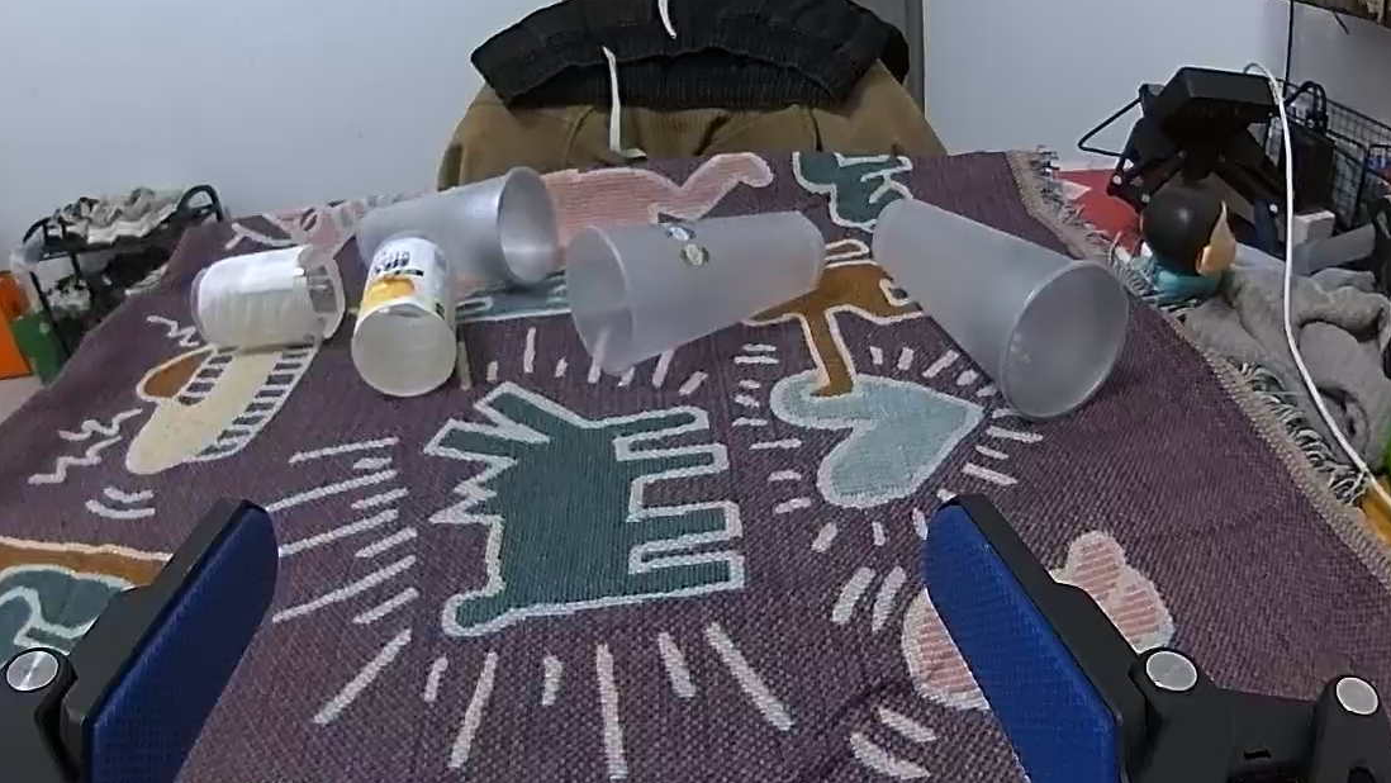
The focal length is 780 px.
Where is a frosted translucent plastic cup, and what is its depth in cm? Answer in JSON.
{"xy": [498, 228], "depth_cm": 53.3}
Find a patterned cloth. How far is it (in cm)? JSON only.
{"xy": [603, 686], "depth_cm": 26.5}
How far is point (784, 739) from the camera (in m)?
0.232
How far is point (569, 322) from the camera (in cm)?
52.2
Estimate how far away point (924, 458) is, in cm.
34.9
